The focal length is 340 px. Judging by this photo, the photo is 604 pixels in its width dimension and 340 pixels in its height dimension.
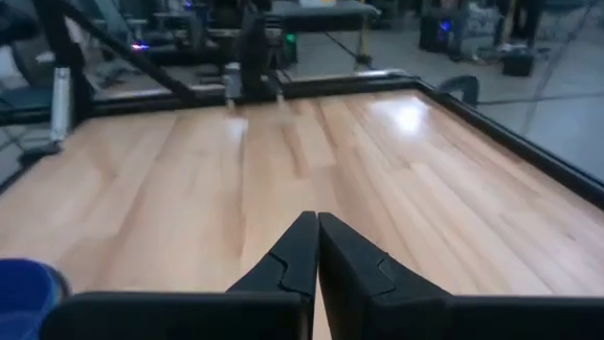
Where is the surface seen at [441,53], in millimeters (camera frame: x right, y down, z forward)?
(1684, -1408, 4172)

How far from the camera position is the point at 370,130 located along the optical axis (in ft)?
1.985

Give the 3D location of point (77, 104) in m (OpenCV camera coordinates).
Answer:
(-0.477, -0.140, 0.704)

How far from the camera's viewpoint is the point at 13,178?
0.494m

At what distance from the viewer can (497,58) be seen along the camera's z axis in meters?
3.934

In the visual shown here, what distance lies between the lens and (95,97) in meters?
0.742

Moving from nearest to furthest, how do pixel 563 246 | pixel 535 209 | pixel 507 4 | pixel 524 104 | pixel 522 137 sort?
1. pixel 563 246
2. pixel 535 209
3. pixel 522 137
4. pixel 524 104
5. pixel 507 4

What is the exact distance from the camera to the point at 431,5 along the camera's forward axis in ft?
13.582

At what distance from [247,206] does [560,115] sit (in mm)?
3194

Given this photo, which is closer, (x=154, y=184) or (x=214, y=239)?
(x=214, y=239)

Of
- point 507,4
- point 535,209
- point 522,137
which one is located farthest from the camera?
point 507,4

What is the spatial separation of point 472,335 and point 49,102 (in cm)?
94.3

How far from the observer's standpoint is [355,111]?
696mm

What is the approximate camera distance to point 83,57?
0.673 meters

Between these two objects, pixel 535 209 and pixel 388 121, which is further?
pixel 388 121

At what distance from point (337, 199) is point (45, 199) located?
388 millimetres

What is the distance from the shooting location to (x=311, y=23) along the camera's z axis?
104.1 cm

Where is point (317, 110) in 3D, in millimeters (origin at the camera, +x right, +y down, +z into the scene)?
(32, -123, 705)

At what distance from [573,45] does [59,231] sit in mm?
5518

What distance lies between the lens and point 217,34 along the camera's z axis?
53.7 centimetres

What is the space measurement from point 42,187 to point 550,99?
3.687 m

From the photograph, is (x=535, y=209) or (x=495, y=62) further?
(x=495, y=62)

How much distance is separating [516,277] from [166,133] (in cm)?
57.4
